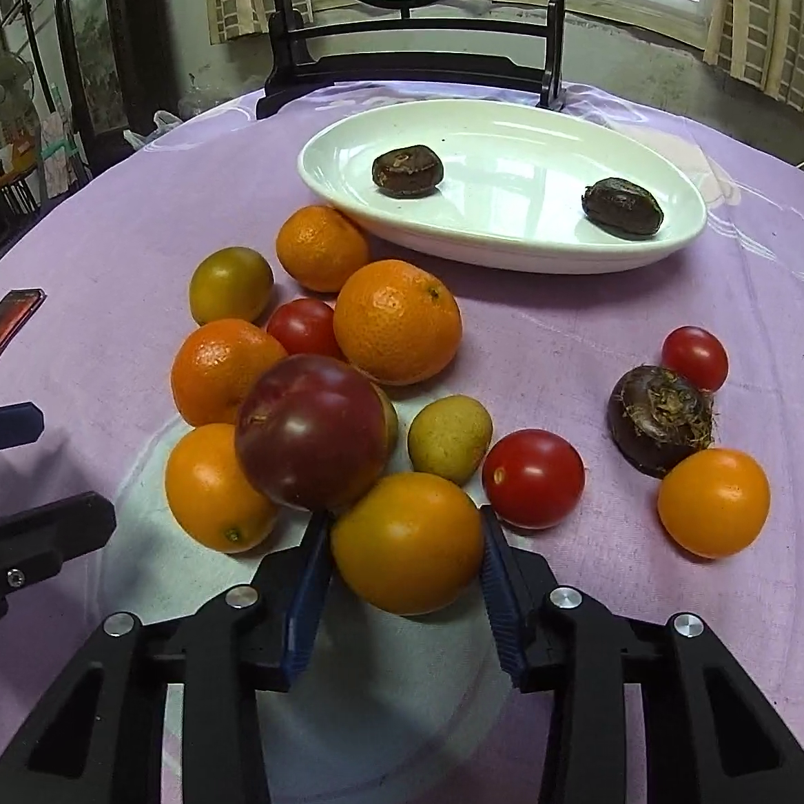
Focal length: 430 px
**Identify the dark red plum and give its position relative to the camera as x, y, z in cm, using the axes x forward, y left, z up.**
9.0, 2.0, -0.7

